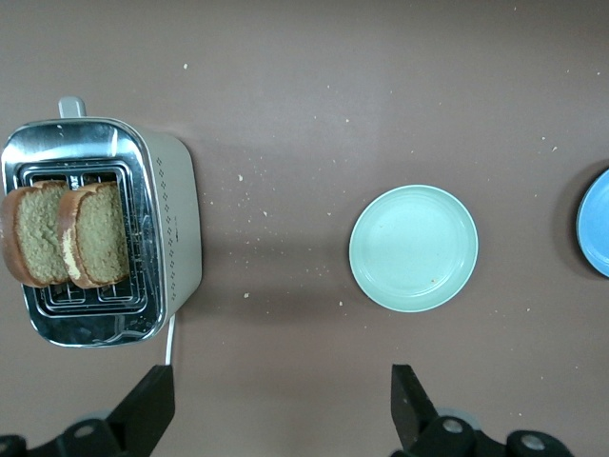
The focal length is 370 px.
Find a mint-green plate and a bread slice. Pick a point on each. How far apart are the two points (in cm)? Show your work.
Mint-green plate: pixel (413, 248), depth ~ 57.8 cm
Bread slice: pixel (30, 242), depth ~ 35.1 cm
Gap across the image ~ 43.2 cm
Depth gap = 57.8 - 35.1 = 22.7 cm
Straight-line distance = sqrt(gap across the image**2 + depth gap**2) = sqrt(43.2**2 + 22.7**2) = 48.8 cm
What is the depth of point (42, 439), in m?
0.62
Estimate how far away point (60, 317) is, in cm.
39.7
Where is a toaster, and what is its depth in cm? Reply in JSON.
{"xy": [79, 149], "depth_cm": 36.9}
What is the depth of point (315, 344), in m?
0.60
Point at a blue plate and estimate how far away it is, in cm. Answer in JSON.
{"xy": [593, 216], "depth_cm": 57.2}
